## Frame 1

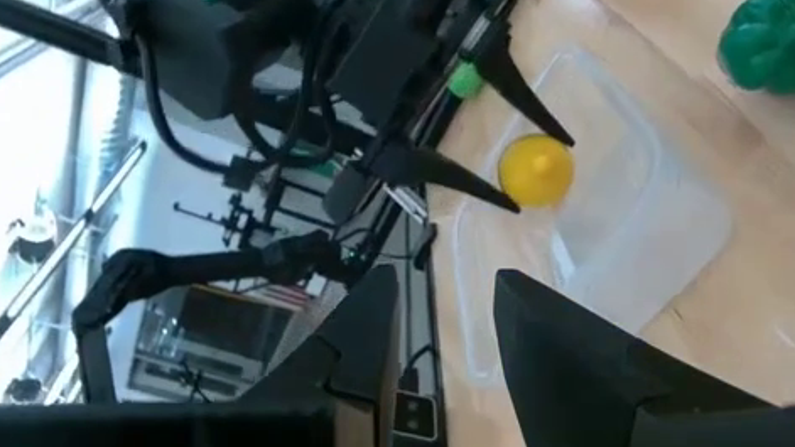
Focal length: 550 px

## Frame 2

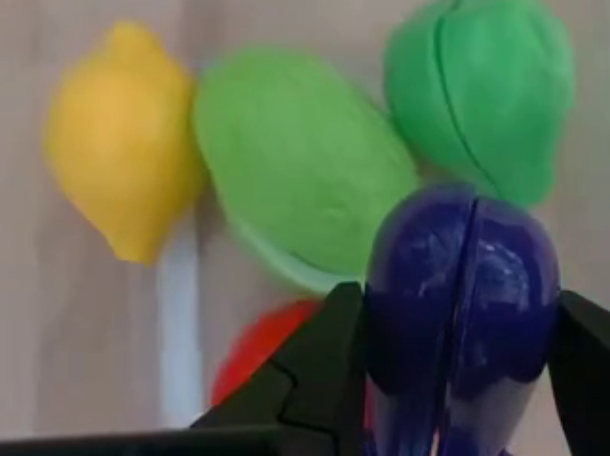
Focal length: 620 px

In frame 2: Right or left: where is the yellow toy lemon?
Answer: left
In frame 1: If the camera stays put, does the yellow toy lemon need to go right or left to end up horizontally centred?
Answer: left
